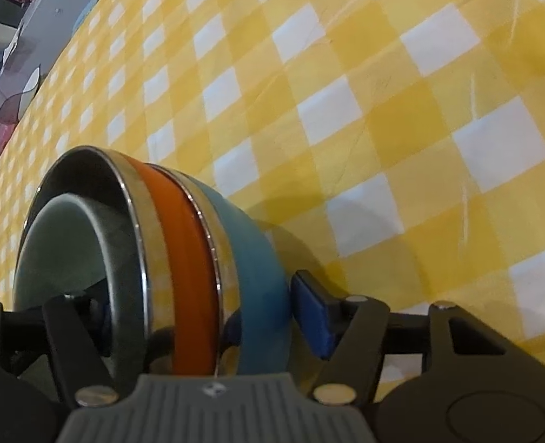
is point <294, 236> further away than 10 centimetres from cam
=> Yes.
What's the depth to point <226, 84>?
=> 24.2 centimetres.
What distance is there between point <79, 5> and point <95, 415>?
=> 192.5 centimetres.
